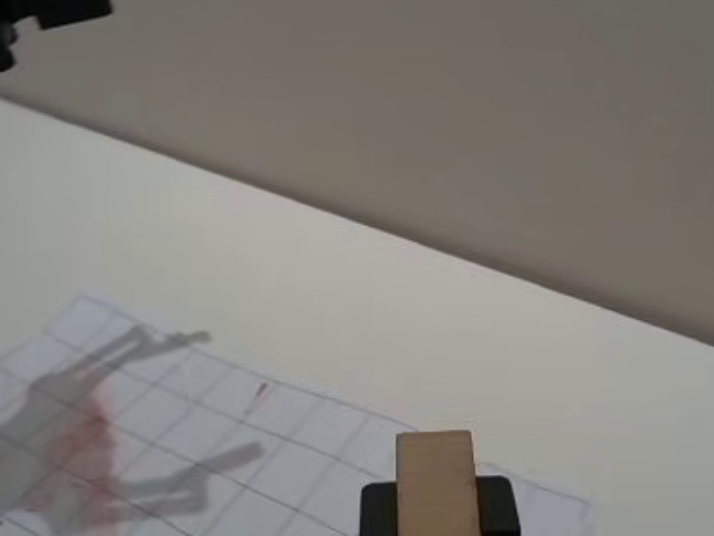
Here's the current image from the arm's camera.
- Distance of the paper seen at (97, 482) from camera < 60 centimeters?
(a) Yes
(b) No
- (a) Yes
